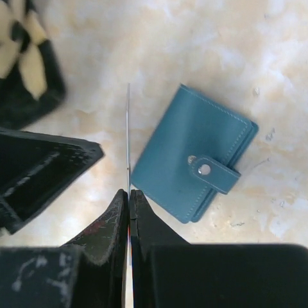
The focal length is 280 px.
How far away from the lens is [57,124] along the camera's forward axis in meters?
0.330

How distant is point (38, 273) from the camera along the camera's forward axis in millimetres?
31

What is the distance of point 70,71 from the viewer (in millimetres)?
320

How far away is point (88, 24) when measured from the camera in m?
0.308

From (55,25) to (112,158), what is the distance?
0.178m

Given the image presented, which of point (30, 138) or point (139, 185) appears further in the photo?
point (139, 185)

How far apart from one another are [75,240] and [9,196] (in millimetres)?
118

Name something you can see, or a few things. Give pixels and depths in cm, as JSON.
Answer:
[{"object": "card holder", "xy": [193, 155], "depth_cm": 24.2}]

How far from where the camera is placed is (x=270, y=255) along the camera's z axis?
1.34 inches

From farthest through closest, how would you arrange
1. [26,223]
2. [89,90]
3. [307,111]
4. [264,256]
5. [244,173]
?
[89,90] → [244,173] → [307,111] → [26,223] → [264,256]

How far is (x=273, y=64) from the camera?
233 mm

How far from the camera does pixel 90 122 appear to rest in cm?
31.0

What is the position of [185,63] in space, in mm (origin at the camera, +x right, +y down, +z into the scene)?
(29, -86, 264)

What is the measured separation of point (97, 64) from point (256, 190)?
0.208m

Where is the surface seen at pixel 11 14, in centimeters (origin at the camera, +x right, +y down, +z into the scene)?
(-16.1, -15.7, 30.2)

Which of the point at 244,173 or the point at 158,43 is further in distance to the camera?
the point at 158,43

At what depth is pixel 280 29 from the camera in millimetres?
231

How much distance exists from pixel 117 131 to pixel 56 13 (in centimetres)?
16.9
